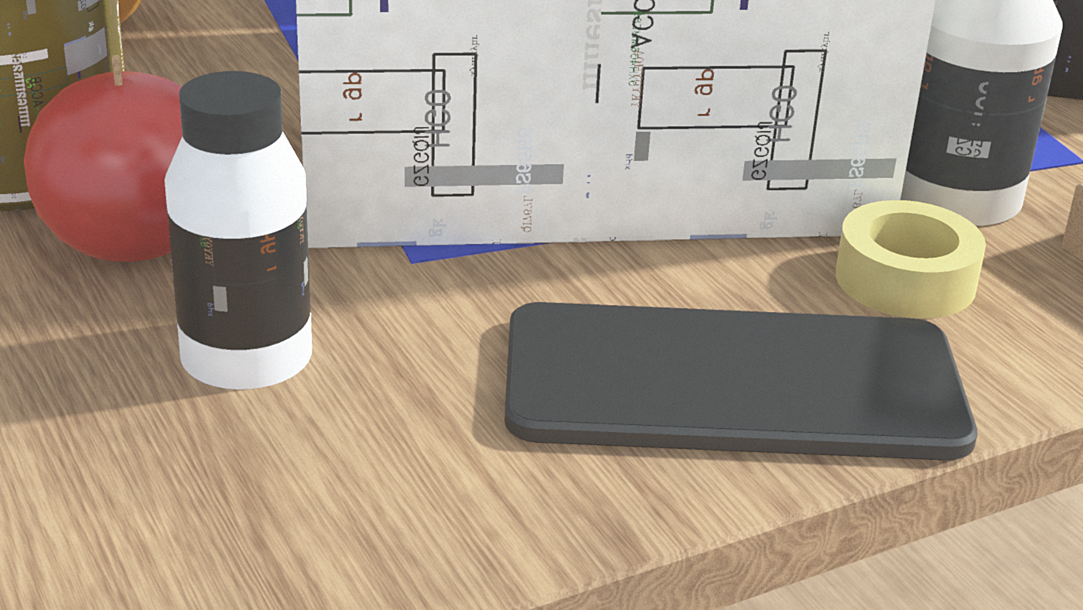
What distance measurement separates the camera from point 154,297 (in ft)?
1.919

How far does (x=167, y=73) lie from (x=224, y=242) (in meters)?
0.244

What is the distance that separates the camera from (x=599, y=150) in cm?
60.5

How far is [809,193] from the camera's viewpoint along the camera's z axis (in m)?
0.625

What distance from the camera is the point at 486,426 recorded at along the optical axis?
1.742ft

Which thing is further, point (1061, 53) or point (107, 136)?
point (1061, 53)

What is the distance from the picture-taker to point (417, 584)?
1.540 ft

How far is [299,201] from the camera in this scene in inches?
20.57

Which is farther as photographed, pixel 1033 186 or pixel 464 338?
pixel 1033 186

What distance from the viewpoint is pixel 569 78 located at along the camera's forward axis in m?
0.589

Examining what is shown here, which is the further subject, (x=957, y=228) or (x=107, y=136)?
(x=957, y=228)

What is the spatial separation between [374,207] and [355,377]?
0.081m

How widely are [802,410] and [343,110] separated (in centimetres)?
18.7

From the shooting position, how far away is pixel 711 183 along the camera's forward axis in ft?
2.027

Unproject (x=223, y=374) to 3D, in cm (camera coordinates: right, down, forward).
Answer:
(-10.0, 2.2, 53.9)

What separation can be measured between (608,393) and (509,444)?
3.6 centimetres

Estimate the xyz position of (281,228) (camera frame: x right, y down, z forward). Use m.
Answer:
(-0.079, -0.023, 0.518)
